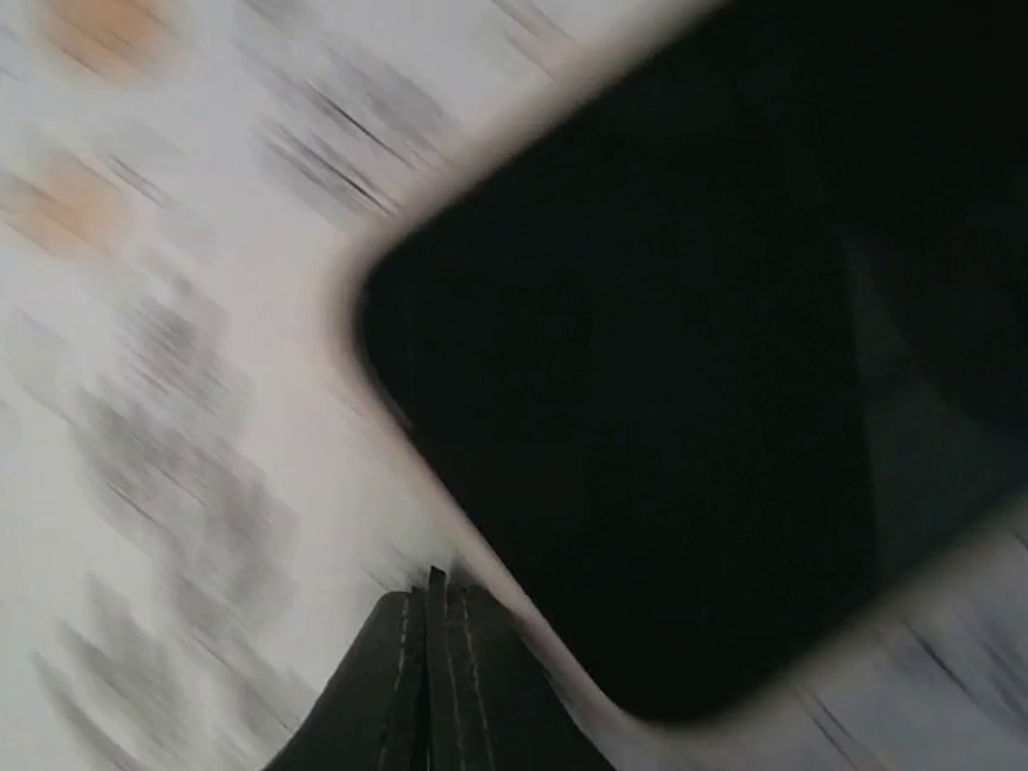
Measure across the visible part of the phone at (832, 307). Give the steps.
Physical size ~ 7.9 cm
Edges: (636, 36), (988, 524)
Size in the image = sqrt((988 - 636)**2 + (524 - 36)**2) = 602 px
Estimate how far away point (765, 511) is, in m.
0.094
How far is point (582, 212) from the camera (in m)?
0.086
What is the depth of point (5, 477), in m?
0.099
